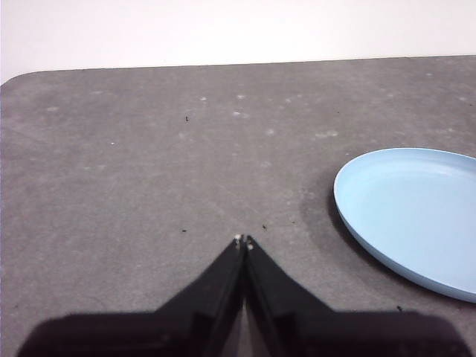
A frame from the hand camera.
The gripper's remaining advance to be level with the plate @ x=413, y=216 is 17.1 centimetres.
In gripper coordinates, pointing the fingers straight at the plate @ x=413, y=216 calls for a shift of 15.9 centimetres to the right and 7.2 centimetres down.
